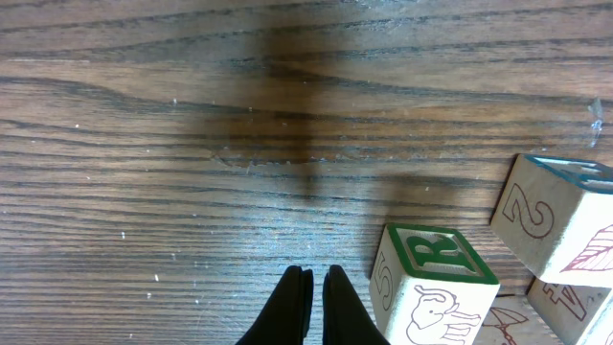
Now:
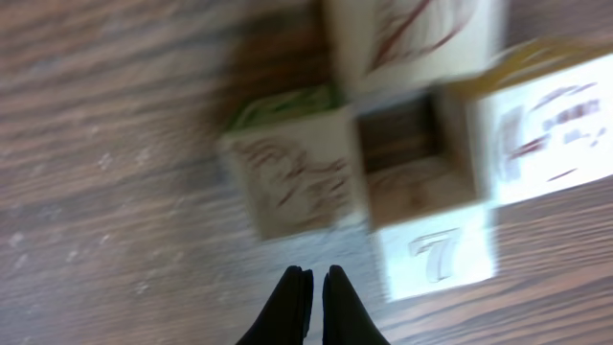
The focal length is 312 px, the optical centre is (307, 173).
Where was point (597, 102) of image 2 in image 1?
out of view
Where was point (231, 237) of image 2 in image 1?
hidden
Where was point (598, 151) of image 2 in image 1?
out of view
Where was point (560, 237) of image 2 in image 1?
out of view
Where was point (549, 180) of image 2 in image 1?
out of view
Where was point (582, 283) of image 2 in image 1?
out of view
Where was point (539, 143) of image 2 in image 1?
out of view
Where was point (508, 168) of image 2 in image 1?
out of view
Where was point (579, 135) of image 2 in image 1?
out of view
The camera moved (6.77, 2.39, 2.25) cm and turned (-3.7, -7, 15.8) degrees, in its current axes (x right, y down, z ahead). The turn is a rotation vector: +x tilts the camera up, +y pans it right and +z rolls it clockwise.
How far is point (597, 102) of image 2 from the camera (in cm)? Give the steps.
Match in image 1: out of view, so can't triangulate
Depth by eye: about 6.6 cm
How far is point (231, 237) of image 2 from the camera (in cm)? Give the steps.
Match in image 1: hidden, so can't triangulate
Depth by eye: about 11.8 cm
